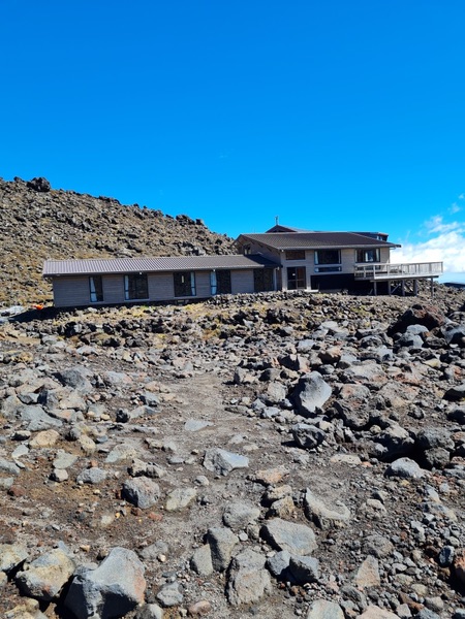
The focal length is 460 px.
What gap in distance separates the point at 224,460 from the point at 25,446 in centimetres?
360

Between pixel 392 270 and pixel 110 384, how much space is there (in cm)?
3501

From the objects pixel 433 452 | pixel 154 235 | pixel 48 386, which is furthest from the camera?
pixel 154 235

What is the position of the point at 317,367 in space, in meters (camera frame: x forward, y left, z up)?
(14.92, -2.75, -1.88)

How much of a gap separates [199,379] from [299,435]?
6387mm

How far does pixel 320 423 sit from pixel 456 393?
4080 millimetres

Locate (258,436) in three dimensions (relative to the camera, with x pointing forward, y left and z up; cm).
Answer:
(1012, -58, -279)

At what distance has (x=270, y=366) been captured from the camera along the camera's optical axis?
15617 mm

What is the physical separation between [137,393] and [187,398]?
140 centimetres

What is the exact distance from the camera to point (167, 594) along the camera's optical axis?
5.41m

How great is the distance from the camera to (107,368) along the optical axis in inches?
635

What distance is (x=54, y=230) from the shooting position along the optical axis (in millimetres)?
68125

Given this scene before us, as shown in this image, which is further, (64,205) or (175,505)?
(64,205)

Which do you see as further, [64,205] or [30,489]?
[64,205]

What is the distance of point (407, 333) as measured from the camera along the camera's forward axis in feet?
64.5

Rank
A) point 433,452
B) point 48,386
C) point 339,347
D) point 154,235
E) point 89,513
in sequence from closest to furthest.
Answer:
1. point 89,513
2. point 433,452
3. point 48,386
4. point 339,347
5. point 154,235

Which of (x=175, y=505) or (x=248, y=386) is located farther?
(x=248, y=386)

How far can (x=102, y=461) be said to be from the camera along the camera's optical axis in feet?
26.8

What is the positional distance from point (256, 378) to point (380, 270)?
30.6 m

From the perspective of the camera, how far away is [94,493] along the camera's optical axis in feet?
23.4

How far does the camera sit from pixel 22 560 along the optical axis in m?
5.44

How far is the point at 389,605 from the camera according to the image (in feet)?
18.1

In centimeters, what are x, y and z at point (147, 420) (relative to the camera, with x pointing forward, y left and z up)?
(1091, 201, -262)
